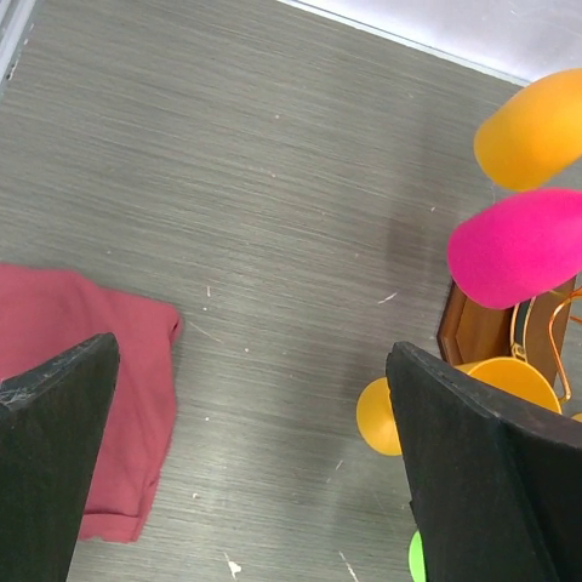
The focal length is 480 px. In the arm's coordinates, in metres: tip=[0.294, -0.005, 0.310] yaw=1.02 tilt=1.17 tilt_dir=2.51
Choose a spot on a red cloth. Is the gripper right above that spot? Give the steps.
Red cloth: at (33, 314)
Spot straight below the gripper: (191, 401)
Error right in the picture ~ -0.136 m
Error up in the picture ~ 0.067 m
Picture right, in the arm's axes = (cos(yaw), sin(yaw)) = (cos(1.02), sin(1.02)) = (0.523, 0.852)
Picture up, in the arm's axes = (-sin(yaw), cos(yaw)) = (-0.852, 0.523)
Move = error right * picture right + error up * picture up = -0.136 * (0.523, 0.852) + 0.067 * (-0.852, 0.523) = (-0.128, -0.081) m
Goal = tip + move = (0.294, -0.005) + (-0.128, -0.081) = (0.166, -0.086) m
Distance to move = sqrt((-0.128)**2 + (-0.081)**2) = 0.151 m
Lined up (within 0.02 m)? 0.151 >= 0.02, so no
